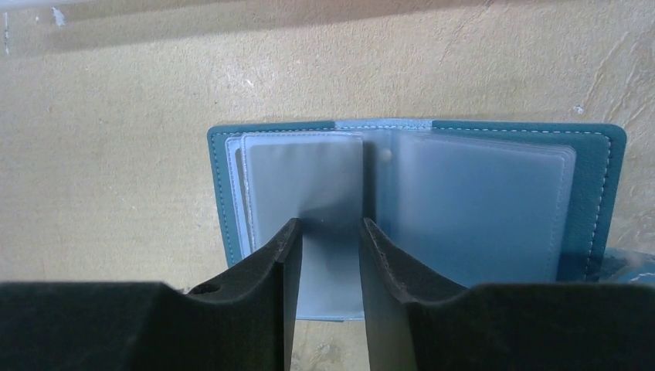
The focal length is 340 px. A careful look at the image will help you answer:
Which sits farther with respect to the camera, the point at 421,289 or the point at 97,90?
the point at 97,90

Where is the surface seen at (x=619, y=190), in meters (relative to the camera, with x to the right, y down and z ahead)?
(0.119, 0.000, 0.138)

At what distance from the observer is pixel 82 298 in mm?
33

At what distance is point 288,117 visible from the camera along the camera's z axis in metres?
0.147

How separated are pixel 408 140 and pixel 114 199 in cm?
15.1

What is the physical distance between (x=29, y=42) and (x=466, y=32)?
7.56 inches

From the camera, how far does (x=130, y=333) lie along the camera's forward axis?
0.102 feet

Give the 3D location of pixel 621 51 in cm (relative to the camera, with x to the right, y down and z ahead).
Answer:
(10.6, -5.2, 12.2)

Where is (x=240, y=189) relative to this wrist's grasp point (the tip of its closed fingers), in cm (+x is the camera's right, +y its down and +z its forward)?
(-4.3, -1.6, 1.0)

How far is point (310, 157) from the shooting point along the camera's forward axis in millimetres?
146

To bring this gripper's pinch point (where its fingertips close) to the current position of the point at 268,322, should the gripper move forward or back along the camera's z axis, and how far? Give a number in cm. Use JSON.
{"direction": "back", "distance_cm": 7.8}

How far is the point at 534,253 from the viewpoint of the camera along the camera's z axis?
5.57 inches

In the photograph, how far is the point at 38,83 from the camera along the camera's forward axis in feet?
0.518

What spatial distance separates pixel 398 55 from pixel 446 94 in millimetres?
25

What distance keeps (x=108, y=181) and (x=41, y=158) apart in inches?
1.49

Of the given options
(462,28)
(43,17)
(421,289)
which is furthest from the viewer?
(43,17)

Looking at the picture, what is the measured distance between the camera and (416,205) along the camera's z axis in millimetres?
145

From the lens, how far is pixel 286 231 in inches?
4.85

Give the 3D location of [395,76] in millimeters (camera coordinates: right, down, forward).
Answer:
(25, -47, 136)

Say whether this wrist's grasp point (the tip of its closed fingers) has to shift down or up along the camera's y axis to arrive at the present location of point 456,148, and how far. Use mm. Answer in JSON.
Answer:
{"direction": "up", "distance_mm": 32}

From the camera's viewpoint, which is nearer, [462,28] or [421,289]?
[421,289]

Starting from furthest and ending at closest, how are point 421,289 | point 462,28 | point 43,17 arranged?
point 43,17, point 462,28, point 421,289

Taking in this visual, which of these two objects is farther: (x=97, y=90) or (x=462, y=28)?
(x=97, y=90)

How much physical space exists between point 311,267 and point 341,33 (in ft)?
0.348

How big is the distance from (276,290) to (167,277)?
130mm

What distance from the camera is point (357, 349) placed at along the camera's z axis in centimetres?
18.4

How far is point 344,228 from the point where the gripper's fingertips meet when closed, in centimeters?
1.0
